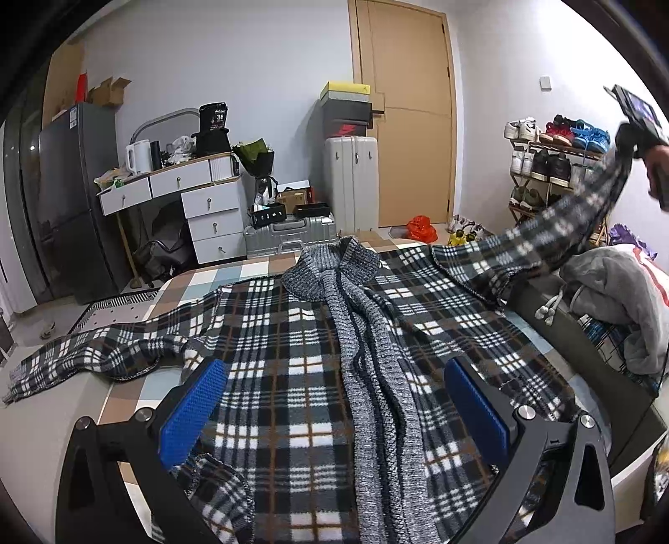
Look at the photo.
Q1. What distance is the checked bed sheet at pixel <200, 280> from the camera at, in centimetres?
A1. Somewhere near 51.3 cm.

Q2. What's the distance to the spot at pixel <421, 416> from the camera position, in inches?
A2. Roughly 8.6 in from the viewpoint.

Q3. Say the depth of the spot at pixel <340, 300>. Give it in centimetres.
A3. I'd say 37.8 cm.

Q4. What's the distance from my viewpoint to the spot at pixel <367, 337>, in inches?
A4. Roughly 12.7 in from the viewpoint.

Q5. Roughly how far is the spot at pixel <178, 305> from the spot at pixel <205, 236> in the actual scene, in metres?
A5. I get 1.058 m.

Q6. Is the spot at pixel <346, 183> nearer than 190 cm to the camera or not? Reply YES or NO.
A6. YES

